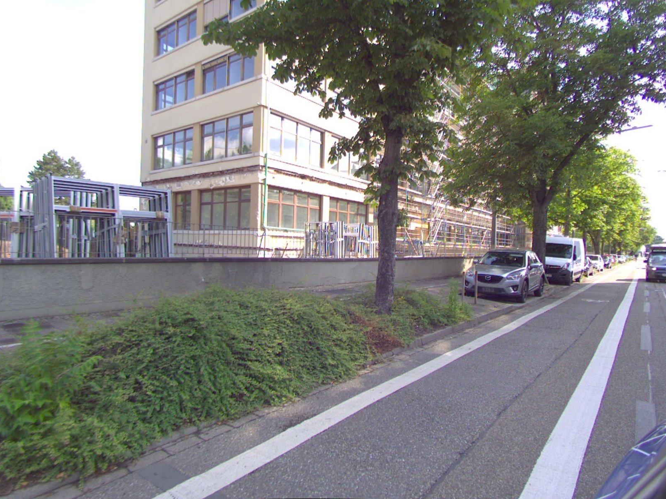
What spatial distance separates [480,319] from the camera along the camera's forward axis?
31.3ft

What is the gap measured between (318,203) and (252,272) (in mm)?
17420

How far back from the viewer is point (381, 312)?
7.80 meters

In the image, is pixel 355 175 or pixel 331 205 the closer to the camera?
pixel 355 175

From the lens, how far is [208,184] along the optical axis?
25.2 m

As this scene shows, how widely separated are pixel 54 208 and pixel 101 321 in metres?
2.71

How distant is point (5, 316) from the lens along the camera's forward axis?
6.30m

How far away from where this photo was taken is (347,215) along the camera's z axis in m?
30.2

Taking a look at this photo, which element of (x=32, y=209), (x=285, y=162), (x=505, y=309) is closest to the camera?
(x=32, y=209)

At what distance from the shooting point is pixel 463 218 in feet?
159

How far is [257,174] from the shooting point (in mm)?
22715

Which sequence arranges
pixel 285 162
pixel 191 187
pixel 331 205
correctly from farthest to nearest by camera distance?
pixel 331 205, pixel 191 187, pixel 285 162

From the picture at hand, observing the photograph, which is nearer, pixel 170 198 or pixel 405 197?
pixel 170 198

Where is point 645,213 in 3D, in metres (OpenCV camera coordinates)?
(48.74, -5.43, 67.03)

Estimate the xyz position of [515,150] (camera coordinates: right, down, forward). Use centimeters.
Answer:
(642, -335, 1485)

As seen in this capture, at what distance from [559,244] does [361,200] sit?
21915 millimetres

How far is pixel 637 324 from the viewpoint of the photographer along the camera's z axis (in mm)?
9158

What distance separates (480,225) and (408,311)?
47.4 meters

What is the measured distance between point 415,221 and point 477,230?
58.8 feet

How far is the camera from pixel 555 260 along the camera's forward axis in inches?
835

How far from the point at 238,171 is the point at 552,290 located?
16851 millimetres

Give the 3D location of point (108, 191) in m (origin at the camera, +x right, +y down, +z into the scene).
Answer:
(-4.90, -1.23, 8.75)
